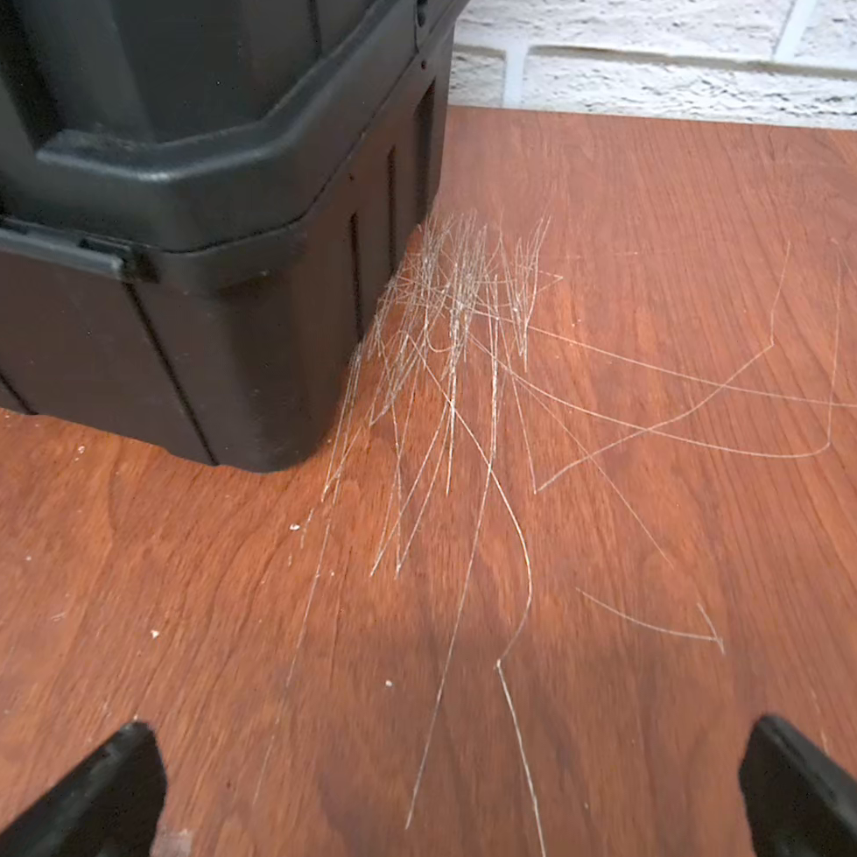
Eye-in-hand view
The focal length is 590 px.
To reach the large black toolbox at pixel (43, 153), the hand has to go left.
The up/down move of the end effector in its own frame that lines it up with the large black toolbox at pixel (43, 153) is 8.1 centimetres up.
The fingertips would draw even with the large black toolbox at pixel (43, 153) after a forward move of 5.4 centimetres.
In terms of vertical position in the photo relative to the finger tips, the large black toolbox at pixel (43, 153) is further up.
